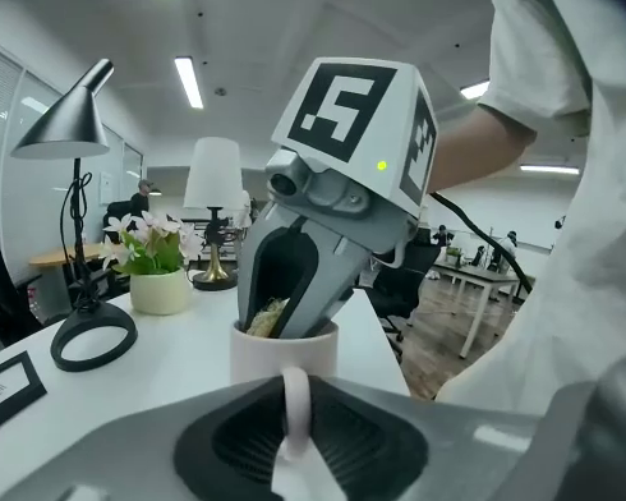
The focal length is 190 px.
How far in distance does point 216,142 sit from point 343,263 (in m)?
0.455

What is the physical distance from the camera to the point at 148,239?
0.292 meters

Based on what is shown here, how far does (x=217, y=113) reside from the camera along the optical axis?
3.019m

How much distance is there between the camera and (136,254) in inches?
10.01

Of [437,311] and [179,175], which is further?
[179,175]

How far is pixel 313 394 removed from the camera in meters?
0.085

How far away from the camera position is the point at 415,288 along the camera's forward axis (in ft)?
4.377

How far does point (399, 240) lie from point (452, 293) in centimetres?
442.1

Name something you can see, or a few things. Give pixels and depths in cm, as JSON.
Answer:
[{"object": "scrubber", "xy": [263, 318], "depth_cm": 12.6}, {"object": "pale pink cup", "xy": [282, 352], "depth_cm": 10.9}]

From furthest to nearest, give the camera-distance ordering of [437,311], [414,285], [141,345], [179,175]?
[179,175] > [437,311] > [414,285] > [141,345]

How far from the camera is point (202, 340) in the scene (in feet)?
0.763

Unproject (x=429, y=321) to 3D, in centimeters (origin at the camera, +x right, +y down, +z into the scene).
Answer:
(143.8, 81.0, 208.0)

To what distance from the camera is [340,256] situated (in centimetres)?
11.5

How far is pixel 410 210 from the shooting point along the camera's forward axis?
4.07 inches

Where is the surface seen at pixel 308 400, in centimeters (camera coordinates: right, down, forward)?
(-0.1, 8.0, 8.5)

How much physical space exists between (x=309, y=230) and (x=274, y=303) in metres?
0.061

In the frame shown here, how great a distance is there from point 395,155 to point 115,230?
1.441 feet

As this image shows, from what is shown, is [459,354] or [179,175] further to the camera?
[179,175]
